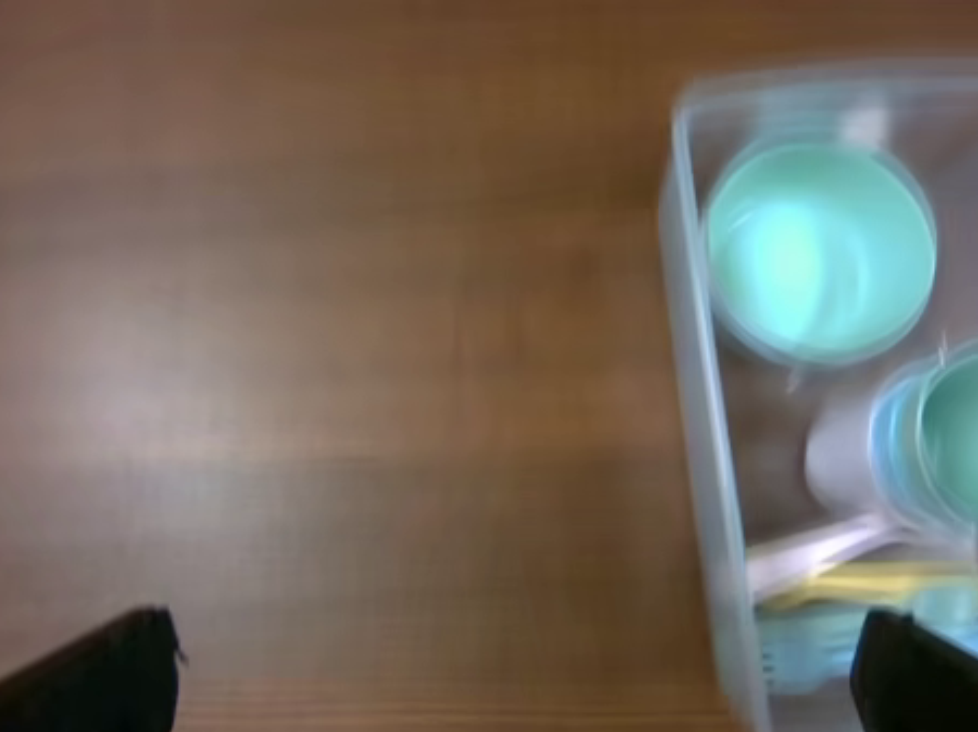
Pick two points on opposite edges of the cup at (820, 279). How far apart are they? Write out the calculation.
Actual span ≈ 11.8 cm
Endpoints: (820, 144), (820, 363)
Span in the image = 363 − 144 = 219 px
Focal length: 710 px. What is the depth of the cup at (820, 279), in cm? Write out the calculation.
Depth = focal length × actual span / span in the image = 710 × 11.8 / 219 = 38.3 cm
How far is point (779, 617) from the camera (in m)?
0.380
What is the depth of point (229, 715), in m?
0.375
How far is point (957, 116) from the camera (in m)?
0.446
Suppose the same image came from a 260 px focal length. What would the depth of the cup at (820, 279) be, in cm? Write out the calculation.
Depth = focal length × actual span / span in the image = 260 × 11.8 / 219 = 14.0 cm
